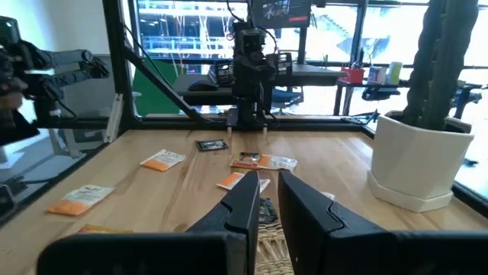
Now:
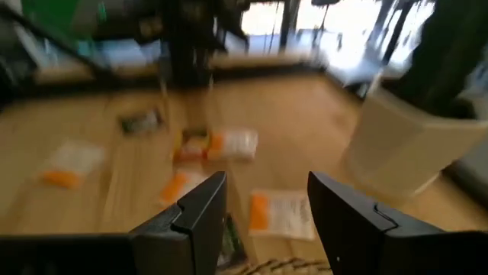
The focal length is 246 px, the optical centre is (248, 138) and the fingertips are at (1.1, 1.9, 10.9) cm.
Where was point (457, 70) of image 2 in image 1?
[439, 99]
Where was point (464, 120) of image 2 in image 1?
[455, 132]
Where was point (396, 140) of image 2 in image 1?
[401, 149]
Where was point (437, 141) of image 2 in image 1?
[432, 147]
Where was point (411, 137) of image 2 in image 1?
[410, 143]
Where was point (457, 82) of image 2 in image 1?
[441, 107]
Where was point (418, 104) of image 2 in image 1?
[416, 125]
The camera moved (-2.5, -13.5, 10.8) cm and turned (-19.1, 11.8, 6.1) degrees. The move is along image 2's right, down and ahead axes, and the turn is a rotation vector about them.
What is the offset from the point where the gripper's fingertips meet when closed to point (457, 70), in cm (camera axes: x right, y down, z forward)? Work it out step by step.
Same point in image 1: (439, 99)
Lens distortion: small
Corrected for the turn = (439, 99) rotated by (19.1, -11.8, -6.1) degrees = (376, 0)
Disparity in x = 376 - 457 = -81 px
Pixels from centre = 376 - 248 = 128 px
Depth = (focal length * move right - pixels from centre * move ahead) / disparity = (246 * (-2.5) - 128 * 10.8) / (-81) = (-615 - 1382.4) / (-81) = -1997.4 / (-81) = 24.7 cm
Right of the camera ~ 21.3 cm
Down from the camera ~ -6.9 cm
From the fingertips = (right, down, depth) - fingertips = (21.3, -6.9, 24.7) - (1.1, 1.9, 10.9) = (20.2, -8.8, 13.8) cm
Would closing now pinch that exact spot? no
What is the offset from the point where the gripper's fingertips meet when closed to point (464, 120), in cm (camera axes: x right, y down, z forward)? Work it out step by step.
Same point in image 1: (455, 132)
Lens distortion: small
Corrected for the turn = (455, 132) rotated by (19.1, -11.8, -6.1) degrees = (386, 34)
Disparity in y = 34 - 120 = -86 px
Pixels from centre = 34 - 138 = -104 px
Depth = (focal length * move down - pixels from centre * move ahead) / disparity = (246 * (-13.5) - (-104) * 10.8) / (-86) = (-3321 - (-1123.2)) / (-86) = -2197.8 / (-86) = 25.6 cm
Right of the camera ~ 22.8 cm
Down from the camera ~ -1.9 cm
From the fingertips = (right, down, depth) - fingertips = (22.8, -1.9, 25.6) - (1.1, 1.9, 10.9) = (21.7, -3.8, 14.7) cm
Would closing now pinch that exact spot? no
